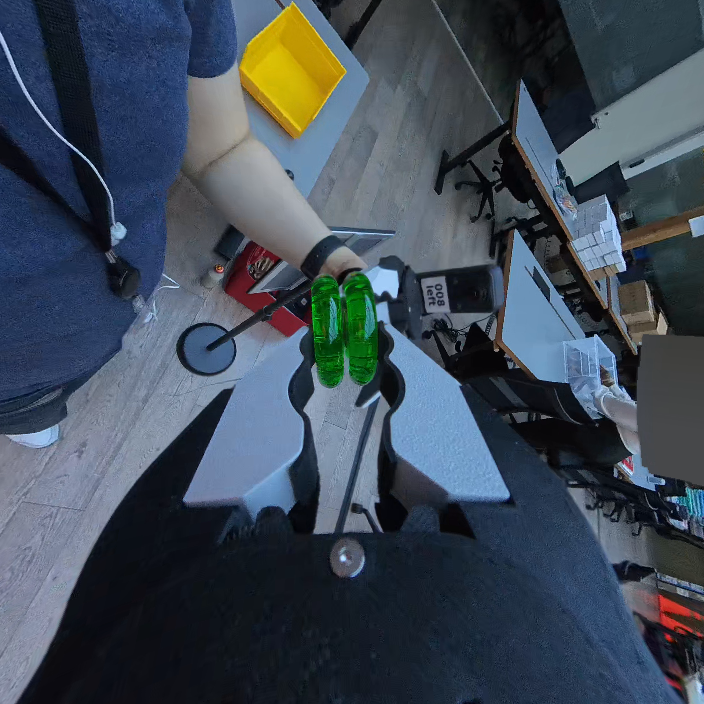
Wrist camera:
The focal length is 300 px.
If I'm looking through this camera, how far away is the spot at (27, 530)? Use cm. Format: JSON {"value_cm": 93.5}
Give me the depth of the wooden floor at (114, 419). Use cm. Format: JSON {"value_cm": 110.6}
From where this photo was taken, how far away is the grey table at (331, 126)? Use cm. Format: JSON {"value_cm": 100.2}
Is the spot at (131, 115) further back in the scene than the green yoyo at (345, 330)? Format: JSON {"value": true}
